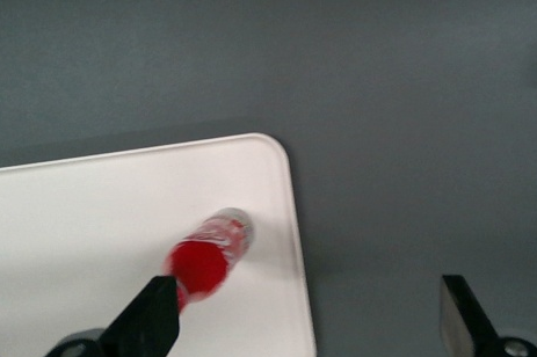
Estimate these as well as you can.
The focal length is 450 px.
Prompt: Is the bottle positioned less than 400 millimetres from the arm's fingertips? (yes/no)
Response: Yes.

